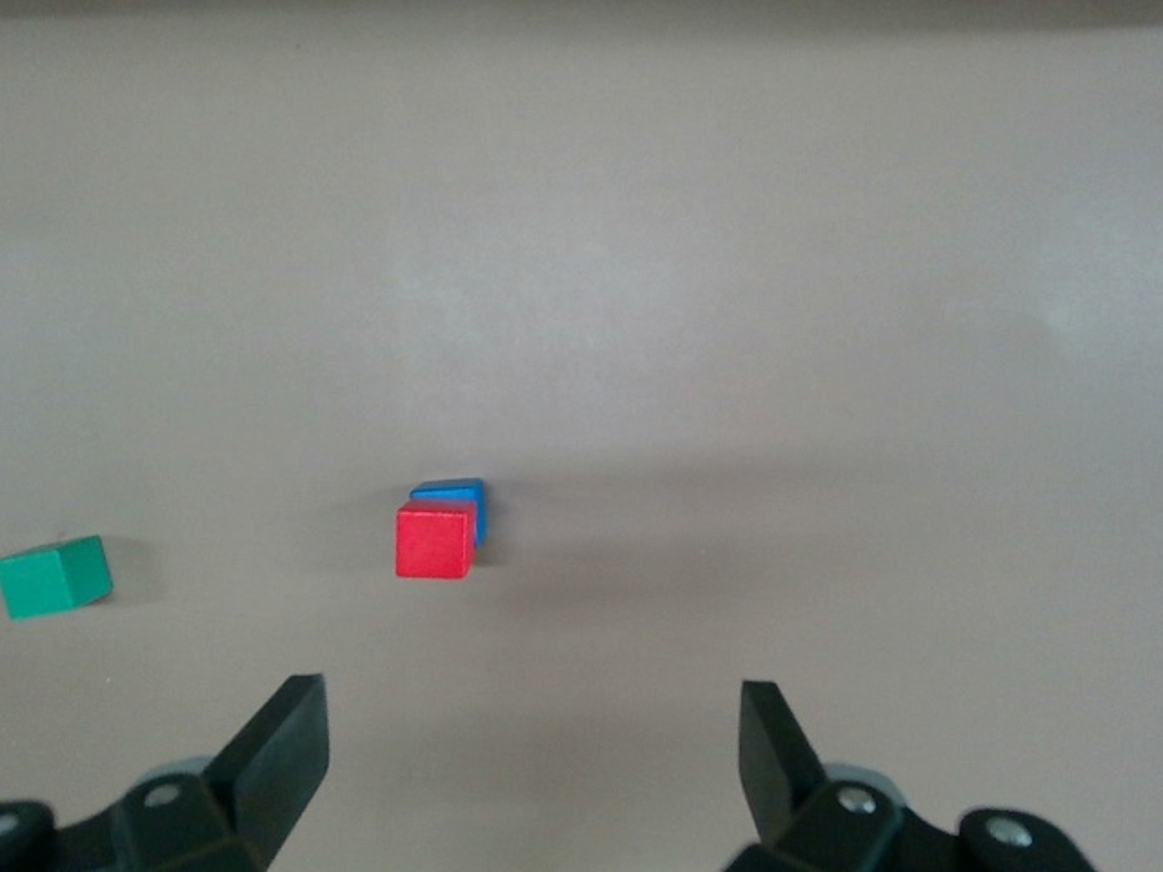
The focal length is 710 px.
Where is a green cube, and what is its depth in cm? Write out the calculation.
Pixel: (49, 580)
Edges: (46, 545), (63, 612)
Apparent span = sqrt((63 - 46)^2 + (612 - 545)^2) = 69 px
Actual span: about 5.4 cm
Depth = focal length * actual span / apparent span = 710 * 5.4 / 69 = 55.6 cm
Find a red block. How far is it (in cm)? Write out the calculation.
Pixel: (433, 531)
Edges: (397, 539), (473, 539)
Apparent span = 473 - 397 = 76 px
Actual span: about 5.3 cm
Depth = focal length * actual span / apparent span = 710 * 5.3 / 76 = 49.5 cm
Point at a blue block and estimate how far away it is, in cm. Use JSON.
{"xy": [455, 489], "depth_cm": 54.1}
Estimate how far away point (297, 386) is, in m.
0.573
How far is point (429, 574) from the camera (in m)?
0.493
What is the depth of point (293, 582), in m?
0.589
